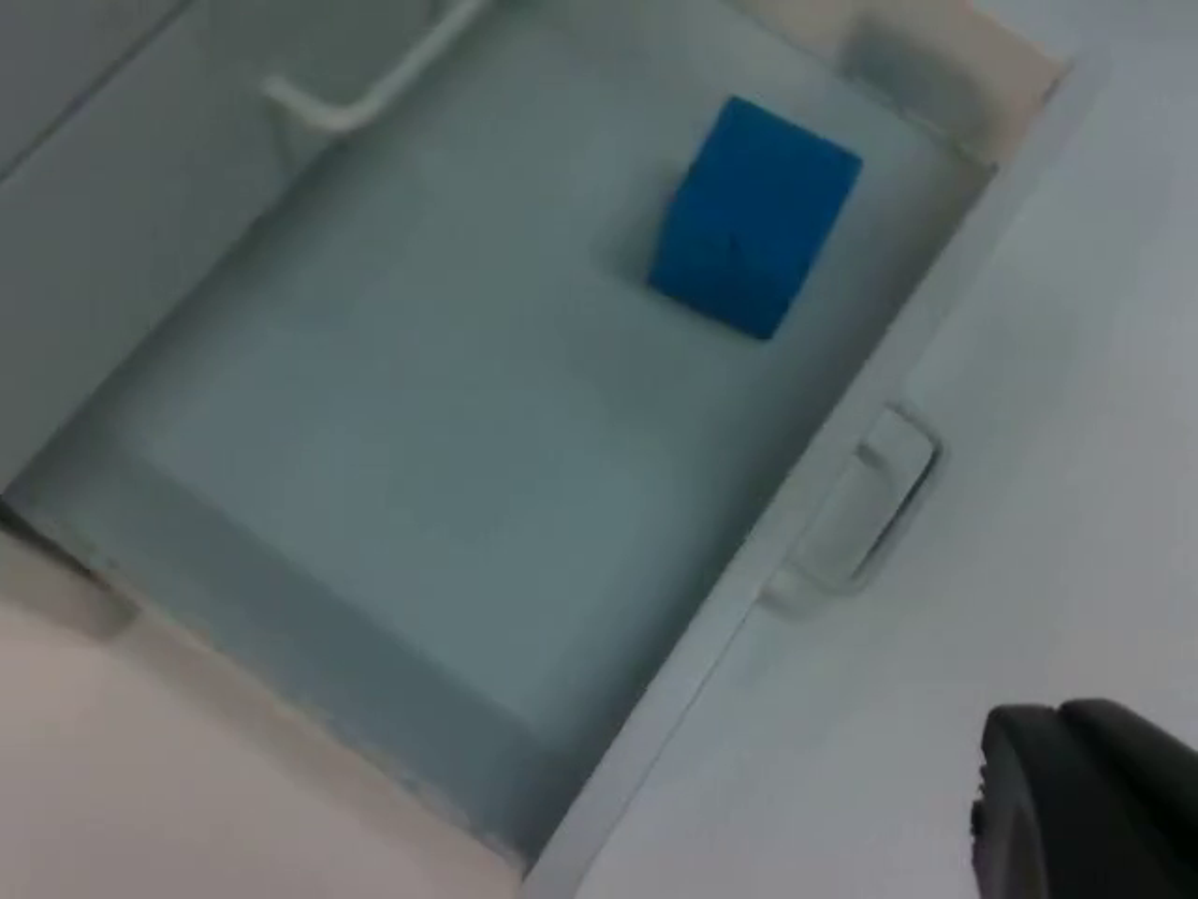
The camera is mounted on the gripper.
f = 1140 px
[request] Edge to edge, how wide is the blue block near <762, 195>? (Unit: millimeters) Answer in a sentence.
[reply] The blue block near <762, 195> is approximately 48 millimeters in width.
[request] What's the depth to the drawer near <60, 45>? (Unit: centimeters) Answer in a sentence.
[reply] The z-distance from the camera to the drawer near <60, 45> is 23.7 centimeters.
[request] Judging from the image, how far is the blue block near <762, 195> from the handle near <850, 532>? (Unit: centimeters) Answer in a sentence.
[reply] The distance of the blue block near <762, 195> from the handle near <850, 532> is about 11.7 centimeters.
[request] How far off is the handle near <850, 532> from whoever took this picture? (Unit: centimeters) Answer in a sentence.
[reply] The handle near <850, 532> appears at a camera distance of 39.3 centimeters.
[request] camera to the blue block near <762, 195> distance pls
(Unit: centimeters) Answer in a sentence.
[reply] The range from the camera to the blue block near <762, 195> is 36.9 centimeters.
